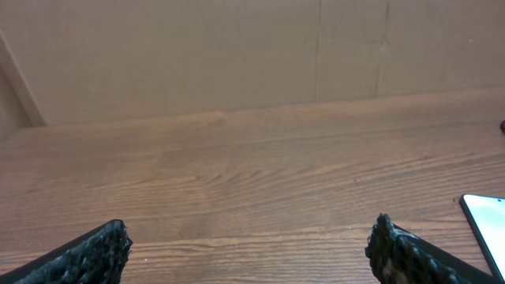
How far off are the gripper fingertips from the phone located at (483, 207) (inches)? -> My estimate: 13.0 in.
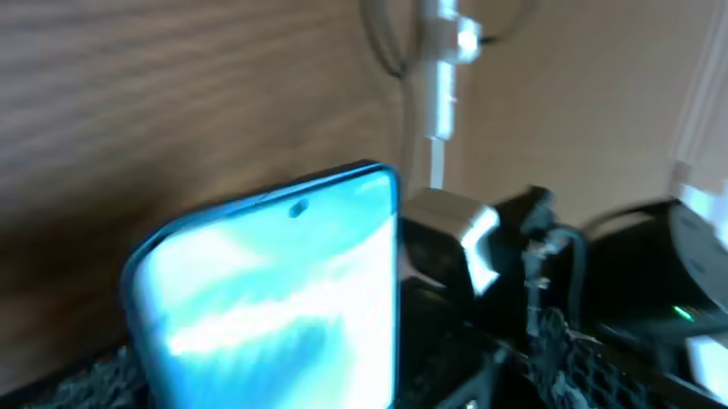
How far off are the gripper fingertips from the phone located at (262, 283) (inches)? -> My estimate: 1.2 in.
